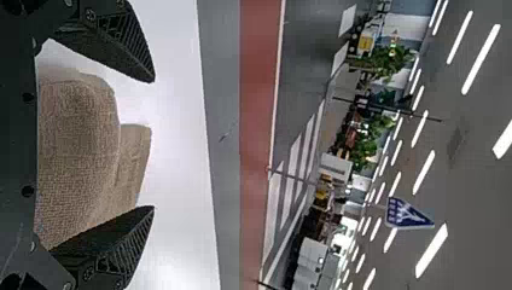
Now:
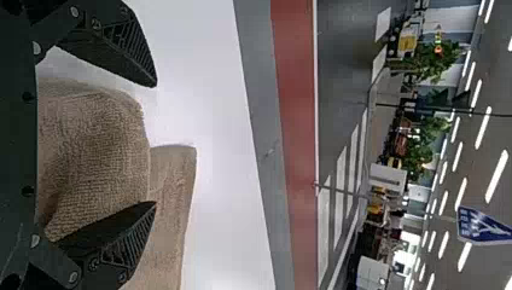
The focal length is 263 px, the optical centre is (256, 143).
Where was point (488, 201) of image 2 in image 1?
[414, 193]
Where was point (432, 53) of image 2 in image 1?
[387, 56]
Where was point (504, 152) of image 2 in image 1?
[432, 152]
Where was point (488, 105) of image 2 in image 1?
[426, 109]
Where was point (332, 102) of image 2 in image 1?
[292, 91]
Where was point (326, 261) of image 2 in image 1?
[272, 241]
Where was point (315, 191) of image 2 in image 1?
[268, 175]
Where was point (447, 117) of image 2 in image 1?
[392, 117]
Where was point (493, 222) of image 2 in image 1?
[413, 211]
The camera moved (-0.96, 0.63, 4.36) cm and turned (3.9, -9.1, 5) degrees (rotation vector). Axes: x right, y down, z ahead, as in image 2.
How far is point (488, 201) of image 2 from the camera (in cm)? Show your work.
Same point in image 1: (414, 193)
Lens distortion: small
Without the rotation = (414, 193) rotated by (-3.9, 9.1, -5) degrees = (486, 201)
Parallax in x = 486 - 488 = -2 px, too small to triangulate
Depth ~ 573.1 cm
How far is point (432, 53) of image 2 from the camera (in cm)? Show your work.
Same point in image 1: (387, 56)
Lens distortion: small
Without the rotation = (387, 56) rotated by (-3.9, 9.1, -5) degrees = (432, 54)
Parallax in y = 54 - 53 = 1 px, too small to triangulate
Depth ~ 745.8 cm
